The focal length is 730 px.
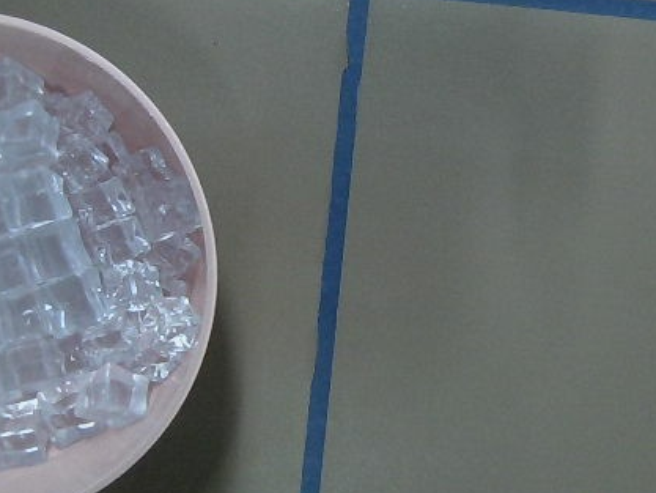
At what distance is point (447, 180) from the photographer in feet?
1.234

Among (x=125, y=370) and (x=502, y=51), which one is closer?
(x=125, y=370)

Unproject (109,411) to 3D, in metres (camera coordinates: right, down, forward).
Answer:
(-0.098, 0.074, 0.330)

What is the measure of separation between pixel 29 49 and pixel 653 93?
0.976 ft

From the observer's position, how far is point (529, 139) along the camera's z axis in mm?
374

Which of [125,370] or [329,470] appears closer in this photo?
[125,370]

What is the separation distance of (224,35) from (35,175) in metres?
0.121

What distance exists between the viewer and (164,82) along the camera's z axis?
0.381 meters

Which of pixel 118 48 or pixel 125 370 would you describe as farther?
pixel 118 48

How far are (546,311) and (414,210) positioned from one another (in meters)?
0.087

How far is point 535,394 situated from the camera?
1.234 ft

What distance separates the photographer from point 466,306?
0.377 meters

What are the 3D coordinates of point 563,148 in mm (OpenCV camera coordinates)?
(122, -51, 373)

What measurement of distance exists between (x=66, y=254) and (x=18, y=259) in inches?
0.82

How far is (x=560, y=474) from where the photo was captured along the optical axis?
37.6cm

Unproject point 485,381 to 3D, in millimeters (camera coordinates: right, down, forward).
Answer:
(83, 71, 377)

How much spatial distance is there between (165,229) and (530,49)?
205 millimetres

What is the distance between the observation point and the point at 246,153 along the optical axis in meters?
0.380

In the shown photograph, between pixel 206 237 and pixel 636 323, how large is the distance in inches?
9.08

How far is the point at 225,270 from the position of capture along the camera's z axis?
38.2 centimetres

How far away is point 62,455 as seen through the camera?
33.2 centimetres
